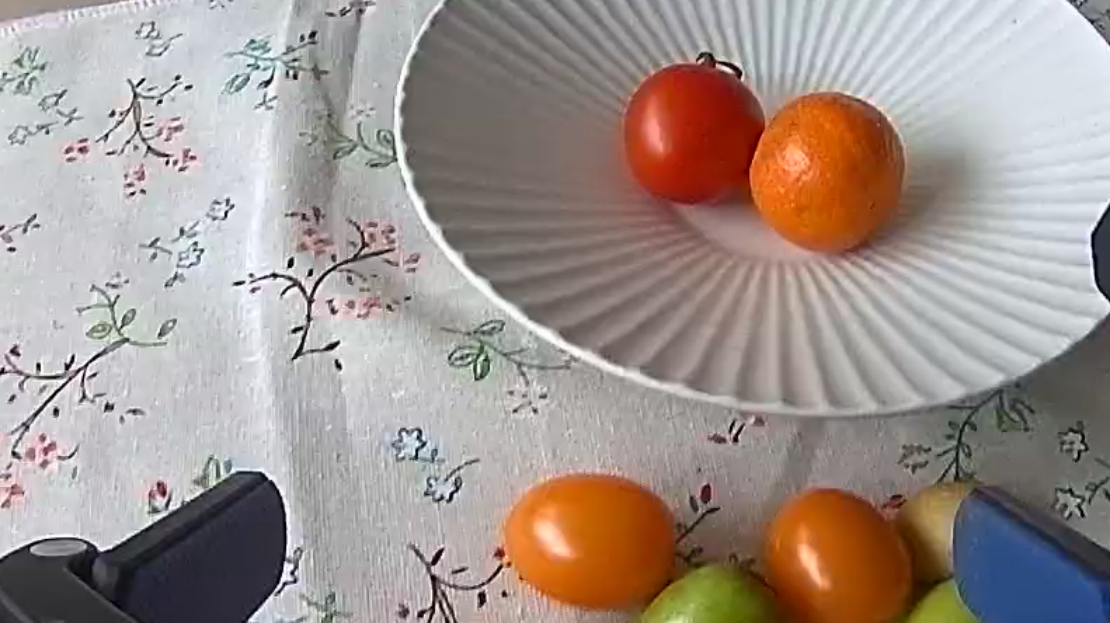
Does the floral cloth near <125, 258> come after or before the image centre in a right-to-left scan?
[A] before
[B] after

B

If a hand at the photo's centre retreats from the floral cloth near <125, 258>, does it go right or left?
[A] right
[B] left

A

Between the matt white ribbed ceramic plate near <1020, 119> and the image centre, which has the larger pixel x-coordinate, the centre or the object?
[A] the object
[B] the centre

A

